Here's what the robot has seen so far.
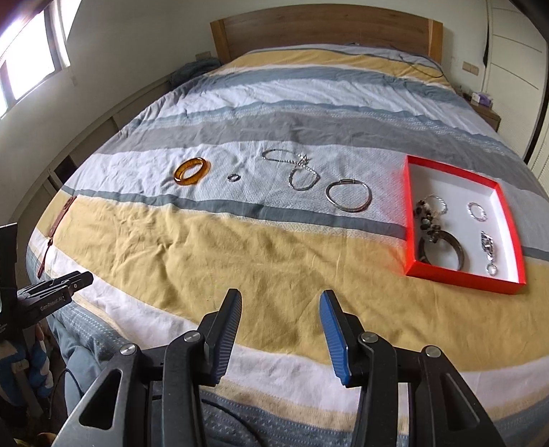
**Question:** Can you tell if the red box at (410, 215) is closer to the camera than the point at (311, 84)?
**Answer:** yes

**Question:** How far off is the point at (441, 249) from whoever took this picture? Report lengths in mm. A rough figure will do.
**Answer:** 237

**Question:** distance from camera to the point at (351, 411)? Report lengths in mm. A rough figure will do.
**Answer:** 137

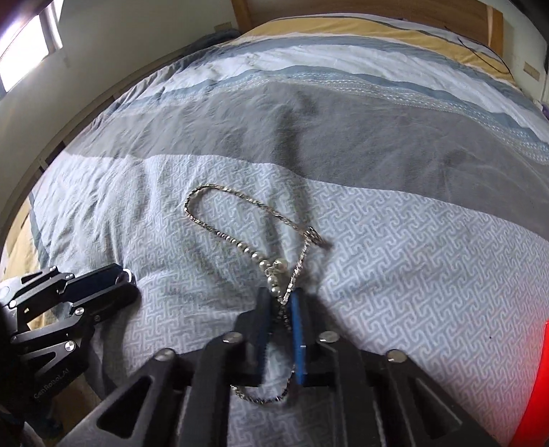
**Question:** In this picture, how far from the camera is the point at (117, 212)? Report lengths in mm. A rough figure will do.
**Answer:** 169

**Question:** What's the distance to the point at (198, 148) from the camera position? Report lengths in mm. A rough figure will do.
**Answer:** 192

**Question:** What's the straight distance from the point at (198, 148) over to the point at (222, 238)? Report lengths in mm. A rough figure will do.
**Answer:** 110

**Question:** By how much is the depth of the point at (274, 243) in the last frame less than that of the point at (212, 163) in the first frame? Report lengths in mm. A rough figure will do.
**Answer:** 313

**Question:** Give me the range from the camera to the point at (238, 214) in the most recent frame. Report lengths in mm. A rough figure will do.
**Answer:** 135

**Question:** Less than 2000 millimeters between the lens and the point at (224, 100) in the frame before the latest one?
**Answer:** yes

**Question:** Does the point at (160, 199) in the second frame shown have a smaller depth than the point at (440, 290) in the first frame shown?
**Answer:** yes

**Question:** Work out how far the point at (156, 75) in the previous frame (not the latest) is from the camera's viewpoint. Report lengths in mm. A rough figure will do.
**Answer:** 1403

